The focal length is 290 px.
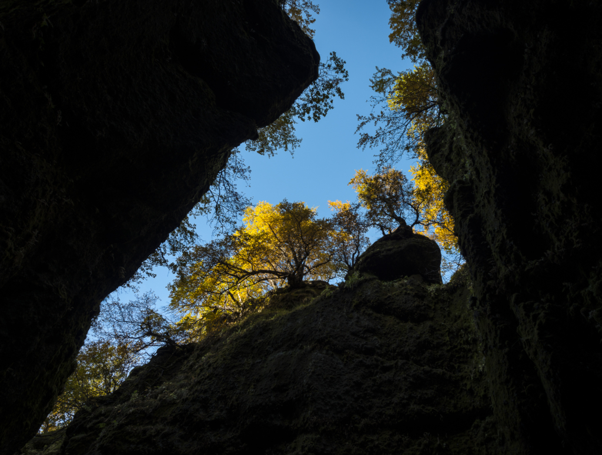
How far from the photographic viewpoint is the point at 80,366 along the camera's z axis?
11.3 m

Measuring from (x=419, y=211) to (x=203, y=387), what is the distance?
421 inches

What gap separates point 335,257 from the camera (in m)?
14.2

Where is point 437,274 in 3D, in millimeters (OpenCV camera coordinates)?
(4768, 1658, 10141)

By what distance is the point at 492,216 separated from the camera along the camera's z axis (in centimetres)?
480

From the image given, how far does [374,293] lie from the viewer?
893 centimetres

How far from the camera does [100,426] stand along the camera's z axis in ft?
24.3

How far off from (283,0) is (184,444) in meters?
13.7

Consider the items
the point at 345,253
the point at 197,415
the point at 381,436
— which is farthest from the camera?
the point at 345,253

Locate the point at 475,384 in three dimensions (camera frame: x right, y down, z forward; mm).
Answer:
(3411, 3077, 5664)

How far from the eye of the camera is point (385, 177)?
13.7 metres

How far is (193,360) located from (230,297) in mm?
4219

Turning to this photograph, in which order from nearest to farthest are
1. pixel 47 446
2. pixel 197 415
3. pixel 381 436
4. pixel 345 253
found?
1. pixel 381 436
2. pixel 197 415
3. pixel 47 446
4. pixel 345 253

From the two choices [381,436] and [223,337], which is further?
[223,337]

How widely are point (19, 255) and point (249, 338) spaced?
21.0 ft

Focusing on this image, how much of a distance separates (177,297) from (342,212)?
857 centimetres

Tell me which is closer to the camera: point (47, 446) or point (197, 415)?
point (197, 415)

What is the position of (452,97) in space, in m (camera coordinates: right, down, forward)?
(2.93, -2.52, 5.61)

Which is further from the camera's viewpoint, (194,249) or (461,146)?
(194,249)

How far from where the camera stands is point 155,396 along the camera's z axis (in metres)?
8.17

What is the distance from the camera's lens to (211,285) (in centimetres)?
1323

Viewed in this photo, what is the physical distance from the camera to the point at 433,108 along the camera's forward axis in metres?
11.3

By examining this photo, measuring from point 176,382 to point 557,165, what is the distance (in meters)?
10.2
